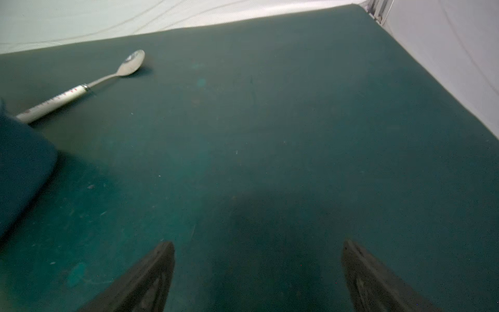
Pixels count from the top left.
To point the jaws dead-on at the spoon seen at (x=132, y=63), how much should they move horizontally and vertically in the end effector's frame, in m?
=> 0.191 meters left, then 0.084 meters up
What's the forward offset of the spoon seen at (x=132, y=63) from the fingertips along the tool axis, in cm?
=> about 24.1 centimeters
